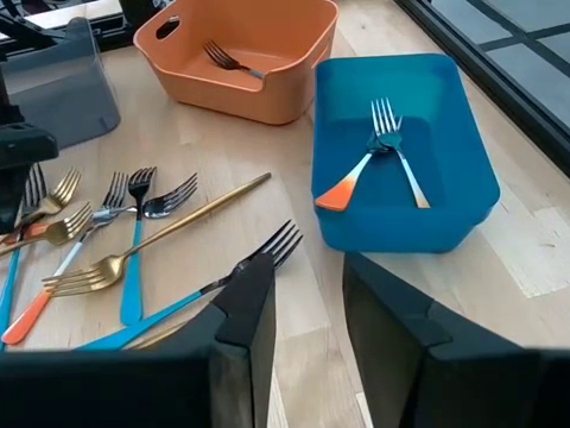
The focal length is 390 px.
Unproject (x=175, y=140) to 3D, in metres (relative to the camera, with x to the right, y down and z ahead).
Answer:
(-0.122, -0.081, 0.425)

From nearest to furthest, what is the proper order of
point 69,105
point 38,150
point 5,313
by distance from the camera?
point 38,150, point 5,313, point 69,105

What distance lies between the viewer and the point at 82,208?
14.53 inches

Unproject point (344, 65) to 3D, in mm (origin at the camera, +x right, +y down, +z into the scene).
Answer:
(57, -143, 377)

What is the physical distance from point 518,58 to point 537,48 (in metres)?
0.135

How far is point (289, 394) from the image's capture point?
25.8 cm

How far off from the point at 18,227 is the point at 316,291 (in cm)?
29.2

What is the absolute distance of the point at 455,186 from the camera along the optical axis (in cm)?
33.4

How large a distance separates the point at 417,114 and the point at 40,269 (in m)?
0.392

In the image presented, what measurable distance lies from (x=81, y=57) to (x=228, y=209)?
0.319 m

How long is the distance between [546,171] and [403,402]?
362 millimetres

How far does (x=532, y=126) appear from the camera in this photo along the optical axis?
37.5 centimetres

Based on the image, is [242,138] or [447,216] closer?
[447,216]

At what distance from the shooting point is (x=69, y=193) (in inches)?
15.24

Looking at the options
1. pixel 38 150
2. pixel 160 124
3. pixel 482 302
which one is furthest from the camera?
pixel 160 124

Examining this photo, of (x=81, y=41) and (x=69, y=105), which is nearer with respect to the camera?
(x=69, y=105)

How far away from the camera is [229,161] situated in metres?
0.397

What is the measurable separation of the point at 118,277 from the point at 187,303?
0.224 ft

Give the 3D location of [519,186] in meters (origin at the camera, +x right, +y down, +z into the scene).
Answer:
(0.205, -0.025, 0.347)

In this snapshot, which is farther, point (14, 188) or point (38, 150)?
point (14, 188)

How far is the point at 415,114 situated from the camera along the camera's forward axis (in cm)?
40.6

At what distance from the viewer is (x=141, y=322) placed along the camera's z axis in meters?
0.294

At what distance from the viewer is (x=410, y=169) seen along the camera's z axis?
0.358 meters
